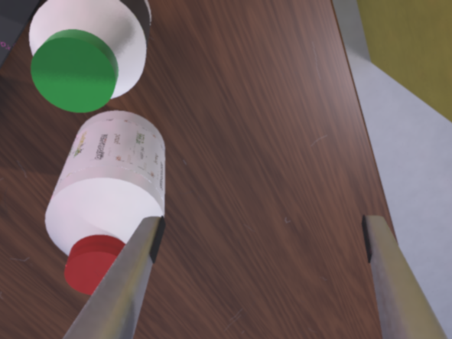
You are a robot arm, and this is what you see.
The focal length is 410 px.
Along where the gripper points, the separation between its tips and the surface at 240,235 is 150 millimeters.
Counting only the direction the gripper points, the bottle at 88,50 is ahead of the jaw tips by 50 millimeters.
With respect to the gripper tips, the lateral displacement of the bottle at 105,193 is 88 millimeters to the left.
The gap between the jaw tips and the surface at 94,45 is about 93 millimeters.
